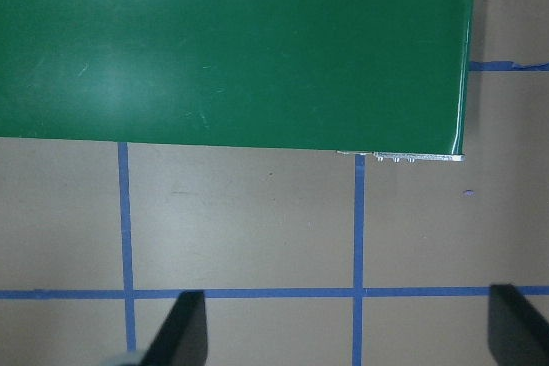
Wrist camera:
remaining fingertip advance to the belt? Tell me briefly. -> Around 0.255 m forward.
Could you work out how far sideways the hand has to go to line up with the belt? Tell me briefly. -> That's 0.084 m left.
